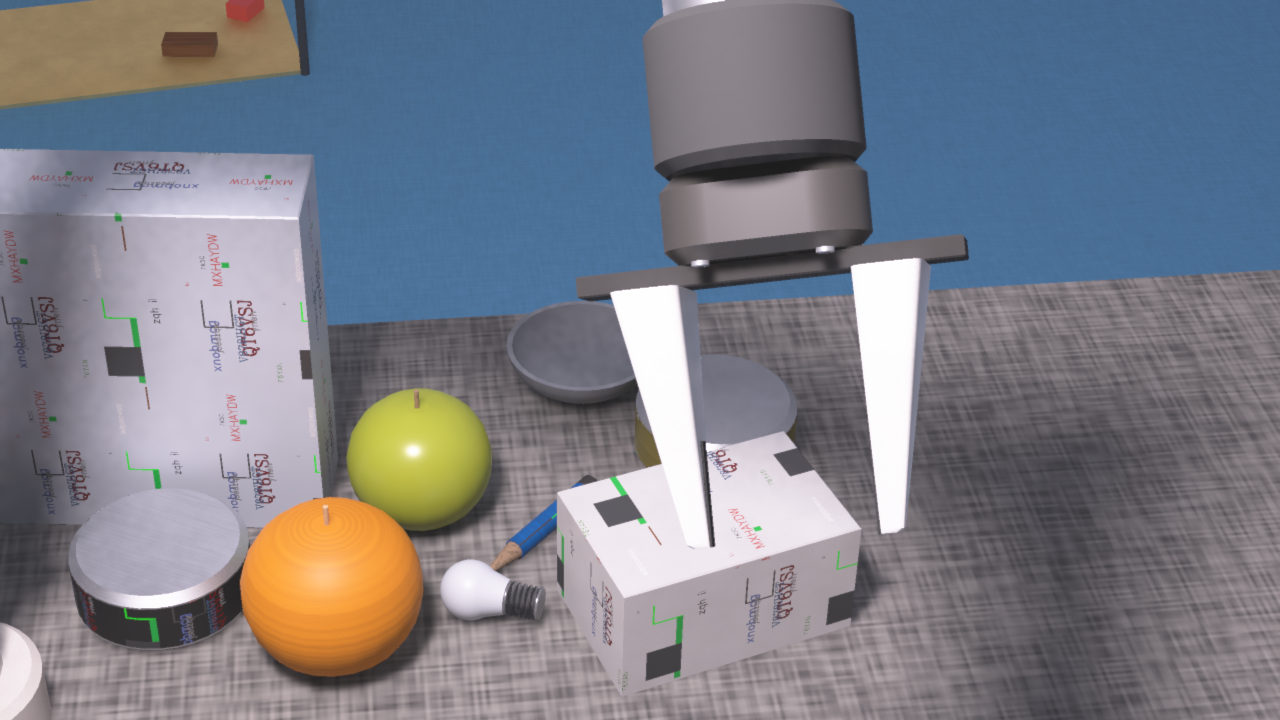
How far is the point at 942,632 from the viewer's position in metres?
1.01

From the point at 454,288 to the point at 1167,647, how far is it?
1.49 meters

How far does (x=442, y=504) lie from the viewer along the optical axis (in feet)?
3.38

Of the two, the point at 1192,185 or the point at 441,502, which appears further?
the point at 1192,185

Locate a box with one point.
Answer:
(706, 594)

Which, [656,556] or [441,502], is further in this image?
[441,502]

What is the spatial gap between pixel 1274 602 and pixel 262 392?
507 mm

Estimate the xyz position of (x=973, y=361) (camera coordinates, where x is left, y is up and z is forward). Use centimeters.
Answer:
(-18.9, -0.1, 119.0)

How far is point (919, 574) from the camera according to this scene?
1046 millimetres

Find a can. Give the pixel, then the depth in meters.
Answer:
[159, 568], 0.985 meters

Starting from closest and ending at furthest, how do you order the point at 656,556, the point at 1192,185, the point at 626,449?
the point at 656,556, the point at 626,449, the point at 1192,185

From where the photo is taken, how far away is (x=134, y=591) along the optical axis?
0.97m

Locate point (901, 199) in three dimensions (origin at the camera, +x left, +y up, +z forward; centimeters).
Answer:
(-32.2, 19.8, 258.0)

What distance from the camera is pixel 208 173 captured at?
97.8 cm

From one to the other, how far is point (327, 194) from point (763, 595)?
167.3cm

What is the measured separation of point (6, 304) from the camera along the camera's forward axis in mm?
977

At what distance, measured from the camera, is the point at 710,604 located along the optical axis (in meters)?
0.96

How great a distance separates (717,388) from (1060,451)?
190 mm

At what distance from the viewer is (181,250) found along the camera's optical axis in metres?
0.96
